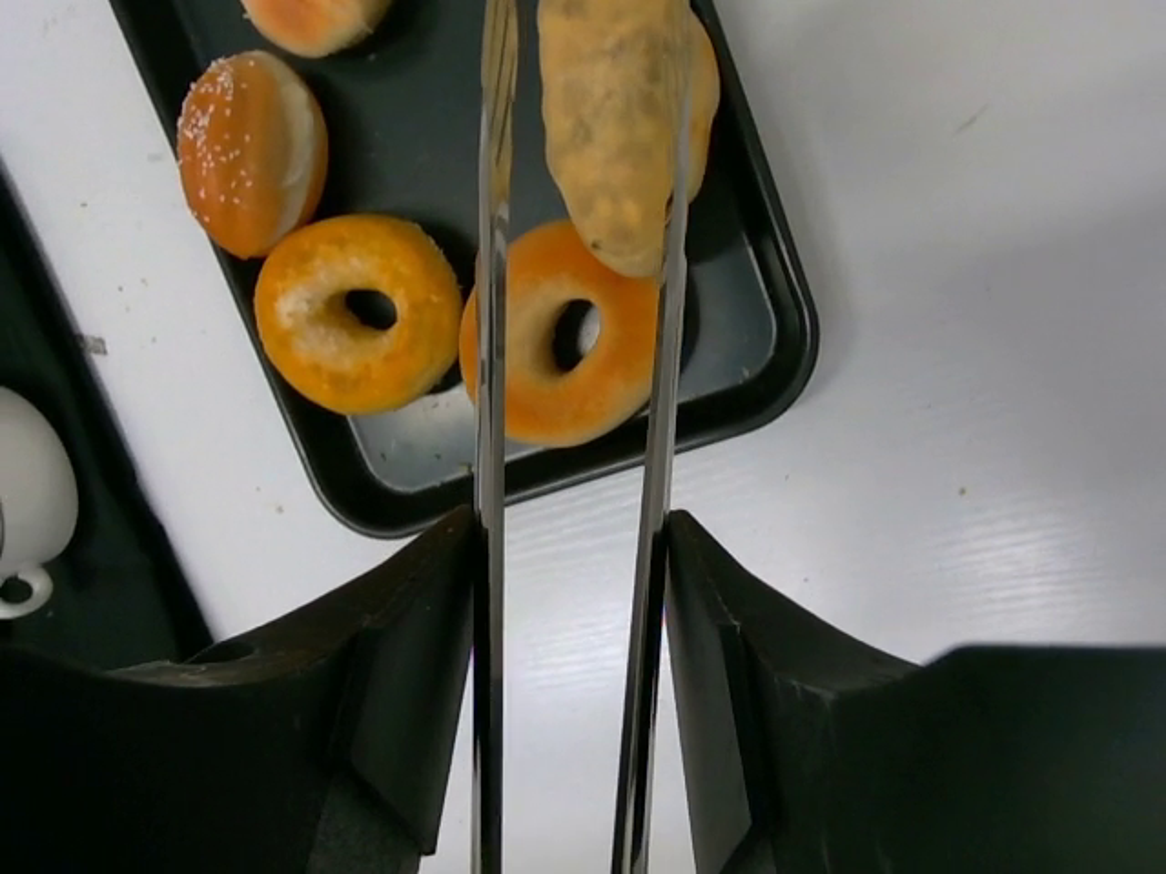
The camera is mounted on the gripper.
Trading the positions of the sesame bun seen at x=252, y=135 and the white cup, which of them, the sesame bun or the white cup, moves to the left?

The sesame bun.

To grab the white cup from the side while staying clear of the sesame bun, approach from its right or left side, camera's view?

Left.

